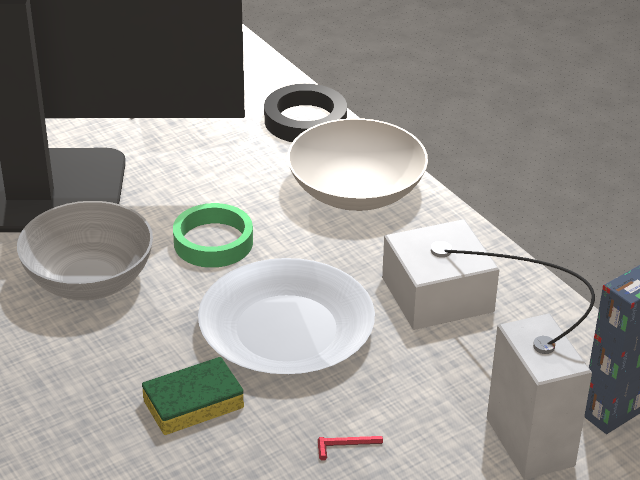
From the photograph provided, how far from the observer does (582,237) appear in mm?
2784

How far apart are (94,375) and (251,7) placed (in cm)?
211.5

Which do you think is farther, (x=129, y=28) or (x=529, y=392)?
(x=129, y=28)

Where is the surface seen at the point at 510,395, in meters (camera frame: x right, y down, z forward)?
(0.186, 0.152, 1.390)

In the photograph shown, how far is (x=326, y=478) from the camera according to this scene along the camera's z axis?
4.593ft

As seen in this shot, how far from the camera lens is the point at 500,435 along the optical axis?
1437 millimetres

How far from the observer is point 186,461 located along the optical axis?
1416 mm

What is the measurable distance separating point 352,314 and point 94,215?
334mm

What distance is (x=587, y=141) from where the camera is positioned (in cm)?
305.0

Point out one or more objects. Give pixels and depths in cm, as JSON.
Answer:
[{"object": "bowl", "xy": [85, 249], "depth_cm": 166.8}, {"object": "plate", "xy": [286, 316], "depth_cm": 158.5}]

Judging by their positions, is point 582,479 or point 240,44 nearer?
point 582,479

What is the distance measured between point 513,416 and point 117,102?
62.1cm

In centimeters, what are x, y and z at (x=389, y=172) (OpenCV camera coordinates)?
(8.8, -8.6, 180.1)

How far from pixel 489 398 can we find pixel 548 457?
9.1cm

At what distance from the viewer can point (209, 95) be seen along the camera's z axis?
1.685 m

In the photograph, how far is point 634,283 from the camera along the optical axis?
1.367 meters

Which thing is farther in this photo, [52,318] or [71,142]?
[71,142]

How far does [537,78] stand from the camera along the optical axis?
325.2cm
